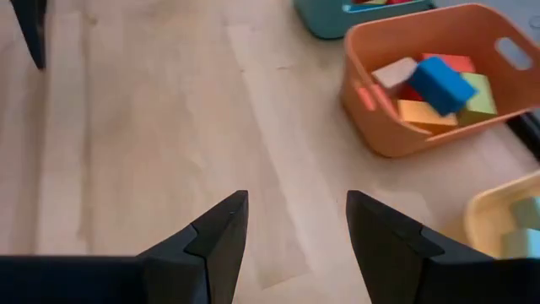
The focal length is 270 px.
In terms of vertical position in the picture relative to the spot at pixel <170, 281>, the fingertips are further up.
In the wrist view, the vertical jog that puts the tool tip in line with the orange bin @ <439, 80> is 1.1 inches up.
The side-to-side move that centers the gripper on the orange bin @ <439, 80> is 6.5 inches right.
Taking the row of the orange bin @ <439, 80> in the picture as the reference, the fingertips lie below it.
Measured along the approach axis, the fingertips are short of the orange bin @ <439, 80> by 7.9 inches.
